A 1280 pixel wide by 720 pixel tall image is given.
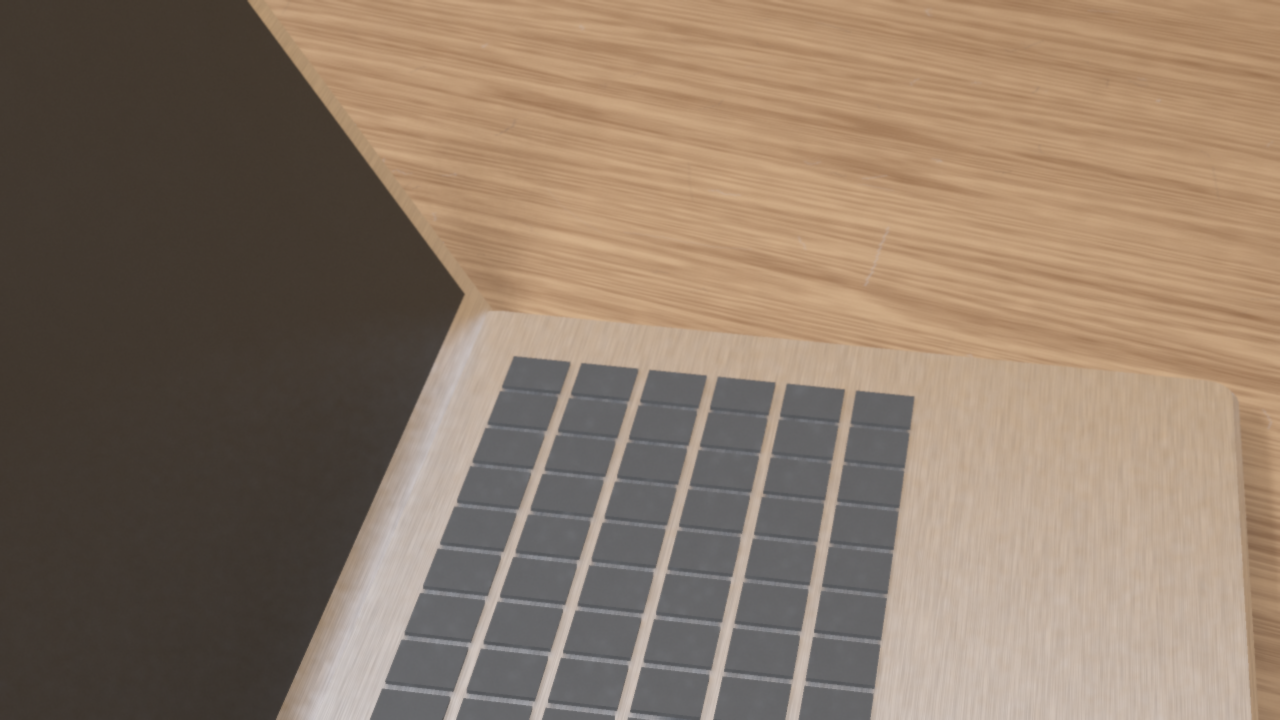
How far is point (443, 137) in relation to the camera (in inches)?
34.95

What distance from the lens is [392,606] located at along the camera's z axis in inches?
25.23

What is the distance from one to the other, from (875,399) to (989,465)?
0.04 meters

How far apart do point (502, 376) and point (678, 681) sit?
144 millimetres

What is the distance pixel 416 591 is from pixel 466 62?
1.096ft

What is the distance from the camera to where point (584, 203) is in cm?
84.9

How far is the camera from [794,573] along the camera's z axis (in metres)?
0.65

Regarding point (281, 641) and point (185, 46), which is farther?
point (185, 46)

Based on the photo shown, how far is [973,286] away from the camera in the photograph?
31.80 inches

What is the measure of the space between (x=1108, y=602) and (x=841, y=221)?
225 mm

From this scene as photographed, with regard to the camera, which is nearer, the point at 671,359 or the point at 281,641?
the point at 281,641

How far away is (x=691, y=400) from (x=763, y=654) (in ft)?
0.37

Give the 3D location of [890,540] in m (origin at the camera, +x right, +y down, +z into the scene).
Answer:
(0.062, 0.045, 0.668)

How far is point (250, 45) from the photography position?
71.1cm

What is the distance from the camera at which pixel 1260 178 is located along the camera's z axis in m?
0.88

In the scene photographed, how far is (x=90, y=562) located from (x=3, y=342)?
5.0cm

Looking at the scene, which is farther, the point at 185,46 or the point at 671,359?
the point at 671,359

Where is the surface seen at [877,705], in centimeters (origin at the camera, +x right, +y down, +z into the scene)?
(5.4, 7.9, 61.2)

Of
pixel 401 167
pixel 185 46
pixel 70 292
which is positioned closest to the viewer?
pixel 70 292

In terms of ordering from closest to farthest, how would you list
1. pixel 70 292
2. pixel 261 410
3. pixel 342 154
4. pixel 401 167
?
1. pixel 70 292
2. pixel 261 410
3. pixel 342 154
4. pixel 401 167

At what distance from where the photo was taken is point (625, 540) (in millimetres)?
665

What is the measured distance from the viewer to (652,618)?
639 mm

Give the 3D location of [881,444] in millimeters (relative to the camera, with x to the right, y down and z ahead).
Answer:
(64, 22, 706)
